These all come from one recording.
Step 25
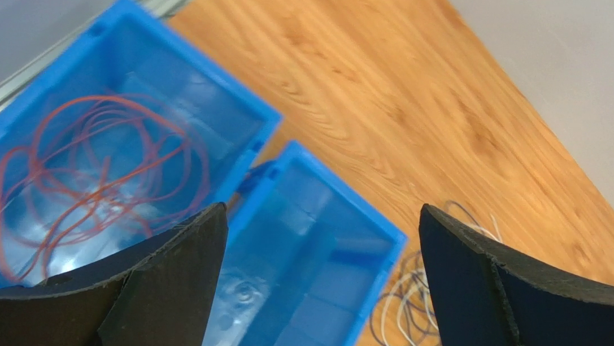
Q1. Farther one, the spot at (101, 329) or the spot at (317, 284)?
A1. The spot at (317, 284)

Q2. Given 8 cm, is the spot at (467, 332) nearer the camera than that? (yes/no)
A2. No

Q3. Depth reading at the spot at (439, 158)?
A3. 53.9 cm

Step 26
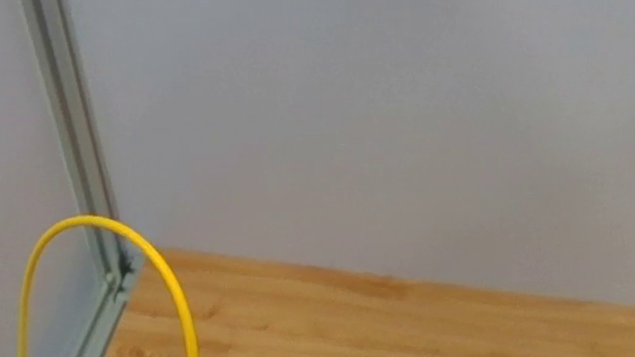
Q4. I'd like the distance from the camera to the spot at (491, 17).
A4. 65.8 cm

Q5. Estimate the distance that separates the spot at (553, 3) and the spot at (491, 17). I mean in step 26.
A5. 4.5 cm

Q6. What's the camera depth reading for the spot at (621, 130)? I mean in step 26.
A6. 70.5 cm

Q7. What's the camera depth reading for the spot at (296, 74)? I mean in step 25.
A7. 45.5 cm

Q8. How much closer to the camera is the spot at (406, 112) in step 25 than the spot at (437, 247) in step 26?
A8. 29.8 cm

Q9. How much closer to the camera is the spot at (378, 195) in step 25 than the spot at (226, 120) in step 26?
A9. 27.7 cm

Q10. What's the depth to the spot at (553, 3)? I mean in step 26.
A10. 64.3 cm

